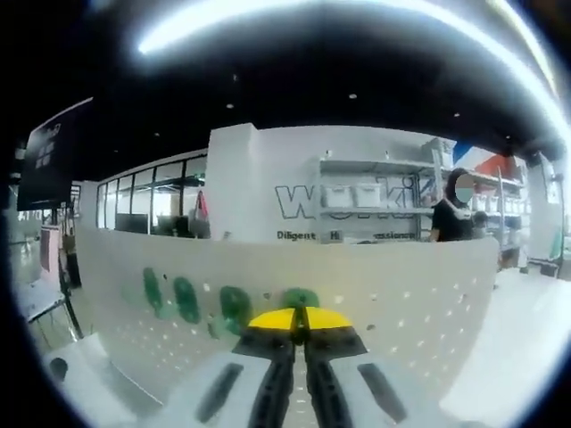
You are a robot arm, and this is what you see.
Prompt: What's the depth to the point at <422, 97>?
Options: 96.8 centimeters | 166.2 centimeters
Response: 166.2 centimeters

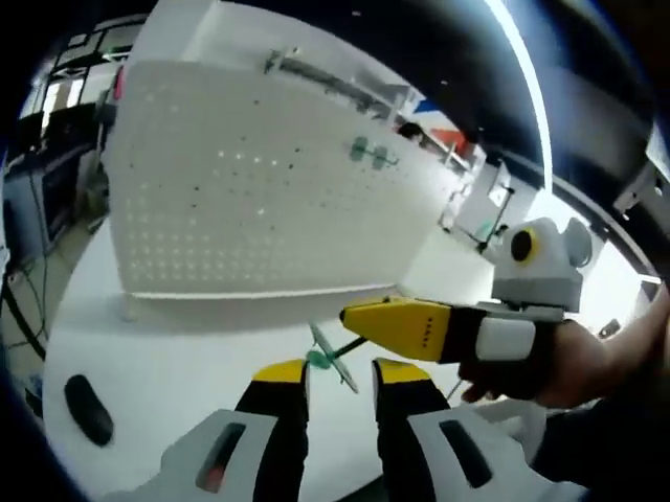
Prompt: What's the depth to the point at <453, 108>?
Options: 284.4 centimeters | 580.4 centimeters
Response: 284.4 centimeters

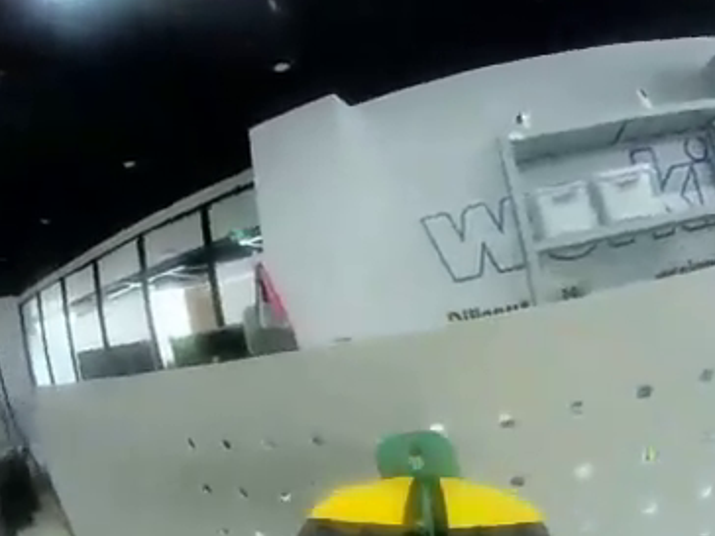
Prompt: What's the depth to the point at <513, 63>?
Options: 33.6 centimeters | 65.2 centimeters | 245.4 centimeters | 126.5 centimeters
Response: 245.4 centimeters

